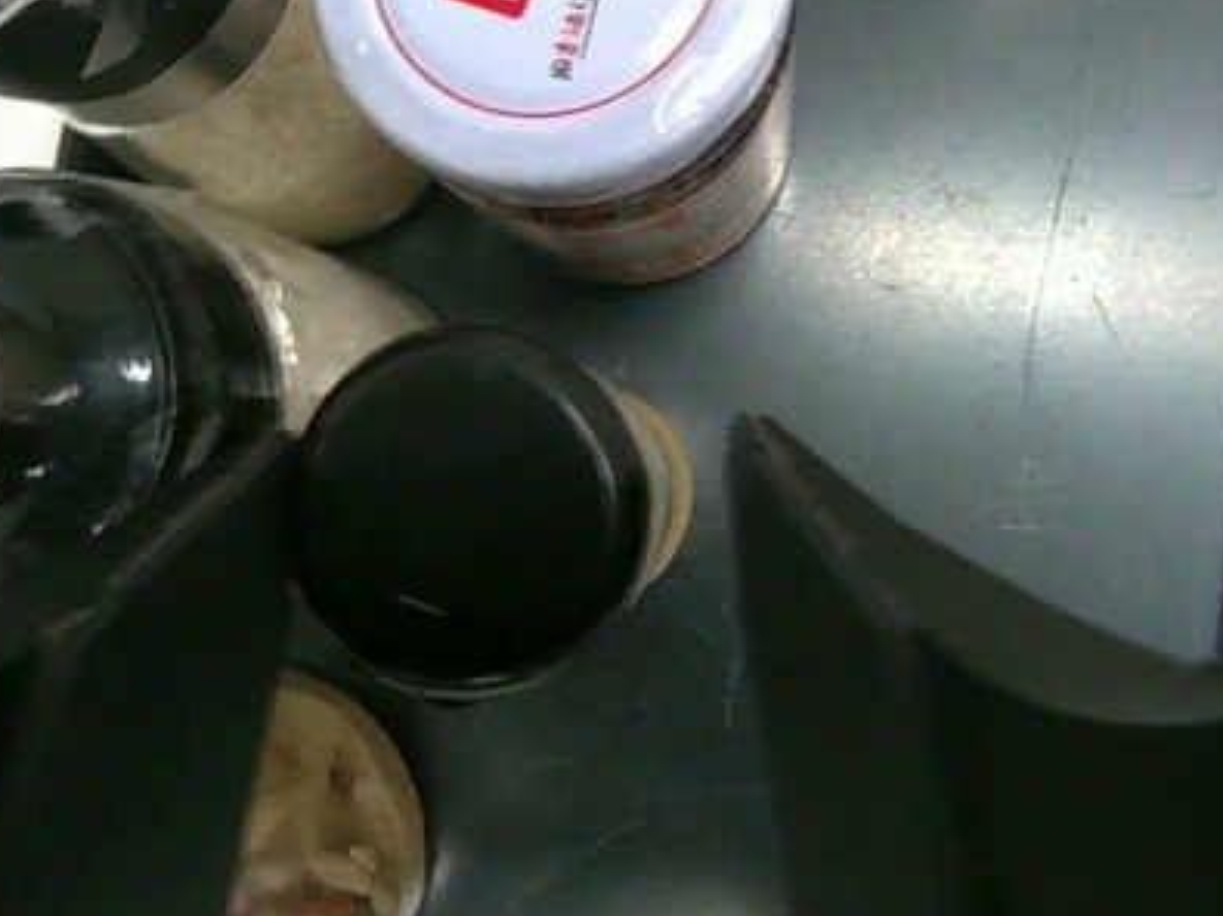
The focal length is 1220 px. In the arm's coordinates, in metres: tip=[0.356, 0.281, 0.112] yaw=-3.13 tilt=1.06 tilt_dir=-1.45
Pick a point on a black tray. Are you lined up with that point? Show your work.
Black tray: pixel (1075, 283)
Where the gripper would land if it went straight down: (512, 450)
Offset right in the image ≈ 0.086 m
Offset up in the image ≈ 0.033 m
Image right, in the arm's axes = (cos(yaw), sin(yaw)) = (cos(-3.13), sin(-3.13)) = (-1.000, -0.012)
Image up, in the arm's axes = (-sin(yaw), cos(yaw)) = (0.012, -1.000)
Move = offset right × image right + offset up × image up = 0.086 × (-1.000, -0.012) + 0.033 × (0.012, -1.000) = (-0.086, -0.034) m
Goal = tip + move = (0.356, 0.281) + (-0.086, -0.034) = (0.270, 0.247) m
Length of the move = √((-0.086)² + (-0.034)²) = 0.092 m
Lined up (within 0.02 m)? 0.092 ≥ 0.02, so no
